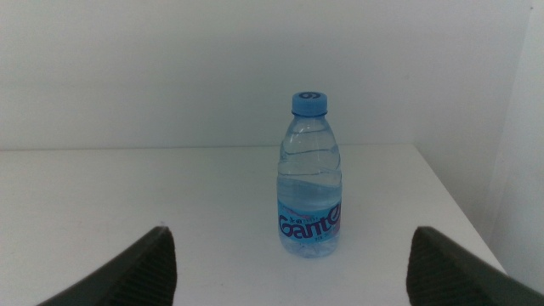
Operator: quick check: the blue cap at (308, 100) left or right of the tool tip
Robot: right
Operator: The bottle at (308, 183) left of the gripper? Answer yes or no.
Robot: No
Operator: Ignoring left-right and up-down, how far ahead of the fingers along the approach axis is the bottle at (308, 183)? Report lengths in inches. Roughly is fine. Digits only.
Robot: 9
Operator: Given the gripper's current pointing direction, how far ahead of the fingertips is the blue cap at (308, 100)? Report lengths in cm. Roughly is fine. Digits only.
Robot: 23
